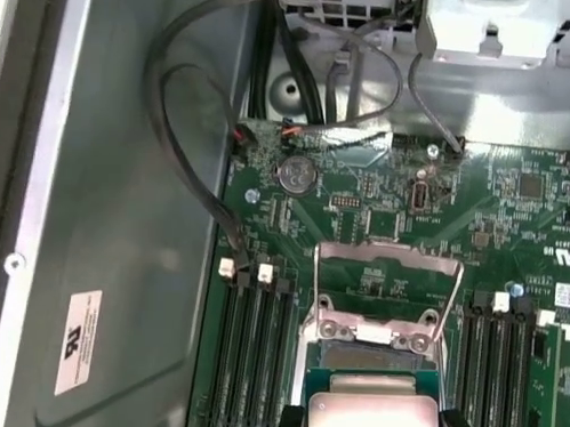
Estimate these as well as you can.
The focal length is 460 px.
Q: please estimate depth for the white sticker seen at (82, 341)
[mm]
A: Roughly 147 millimeters from the viewpoint.
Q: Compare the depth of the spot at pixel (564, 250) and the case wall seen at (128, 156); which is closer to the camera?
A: The case wall seen at (128, 156) is nearer the lens.
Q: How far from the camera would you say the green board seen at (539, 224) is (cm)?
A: The camera is 22.6 centimeters from the green board seen at (539, 224).
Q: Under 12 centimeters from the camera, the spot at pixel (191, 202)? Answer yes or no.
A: no
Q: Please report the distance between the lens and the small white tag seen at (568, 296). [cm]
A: The depth is 21.9 centimeters.
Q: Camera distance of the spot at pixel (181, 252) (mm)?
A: The depth is 215 millimeters.
